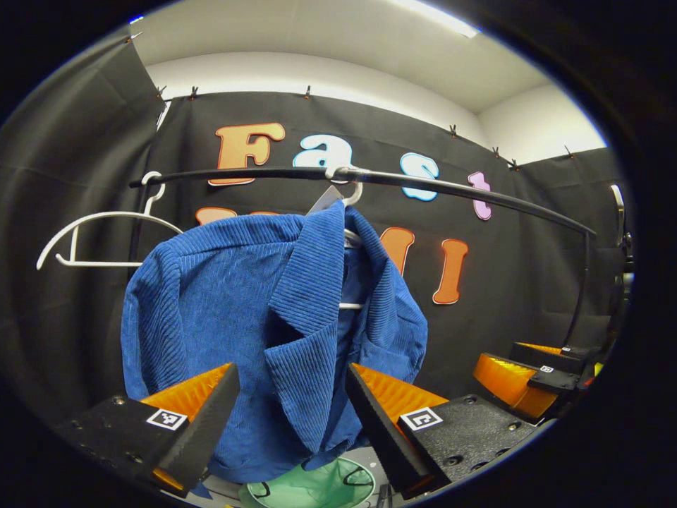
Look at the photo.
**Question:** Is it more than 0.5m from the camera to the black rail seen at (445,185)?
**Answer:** no

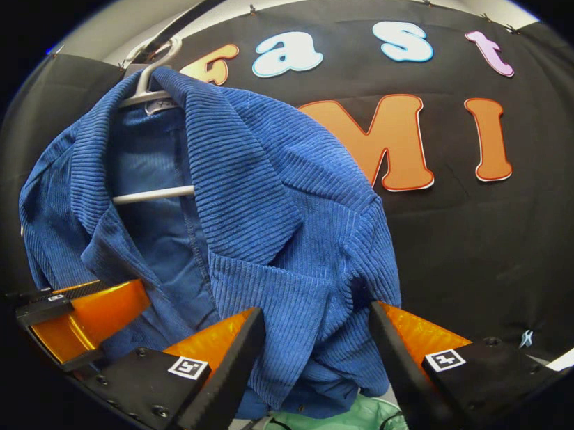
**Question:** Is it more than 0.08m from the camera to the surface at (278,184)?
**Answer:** yes

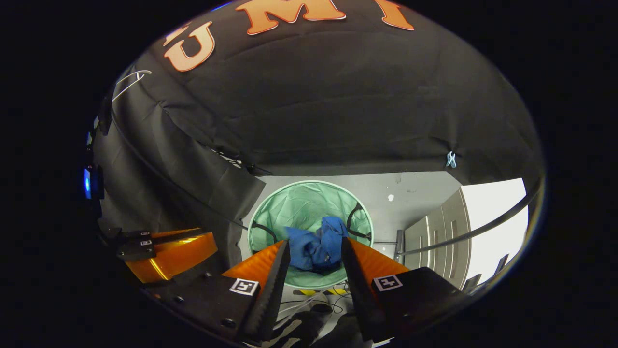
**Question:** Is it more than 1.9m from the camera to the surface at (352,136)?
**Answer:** no

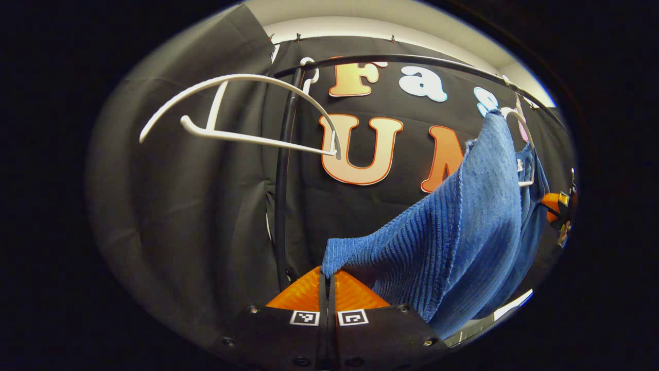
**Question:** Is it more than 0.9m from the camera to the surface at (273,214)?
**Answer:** no

